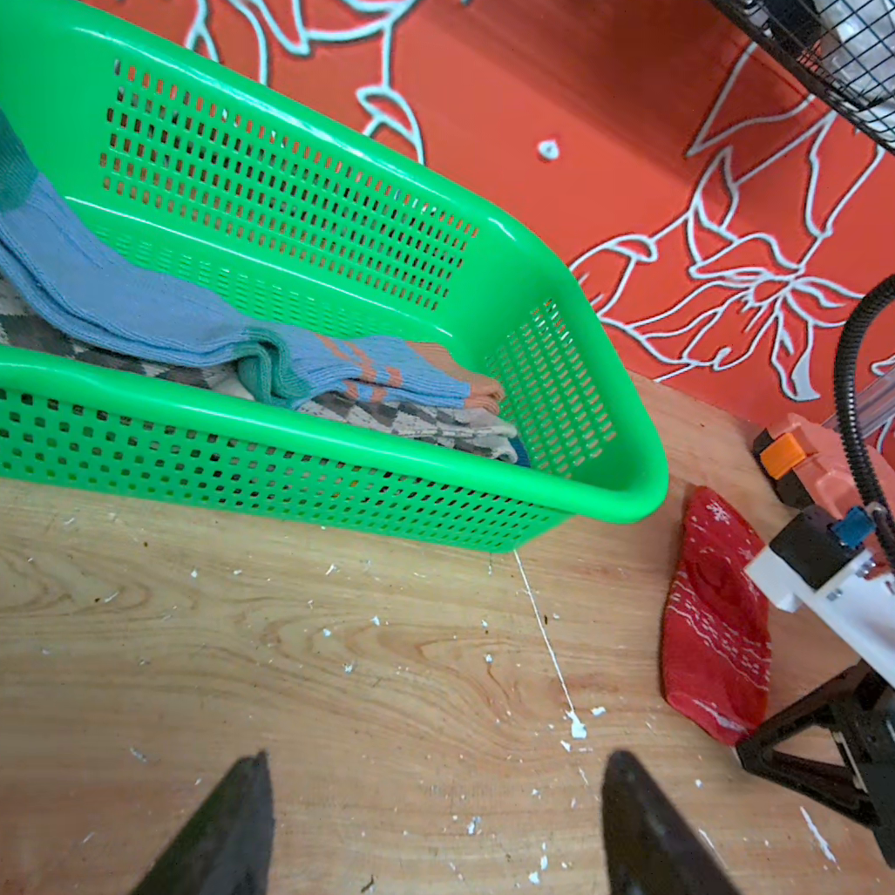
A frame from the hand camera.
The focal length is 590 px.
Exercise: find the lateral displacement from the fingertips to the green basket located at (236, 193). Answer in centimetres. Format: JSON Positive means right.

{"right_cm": -12.5}

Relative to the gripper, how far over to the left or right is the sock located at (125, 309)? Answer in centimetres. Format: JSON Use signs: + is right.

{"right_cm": -13.1}

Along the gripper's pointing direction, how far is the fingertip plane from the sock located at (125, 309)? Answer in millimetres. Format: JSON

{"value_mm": 190}

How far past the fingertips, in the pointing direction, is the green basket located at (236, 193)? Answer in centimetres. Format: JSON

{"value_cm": 34.8}

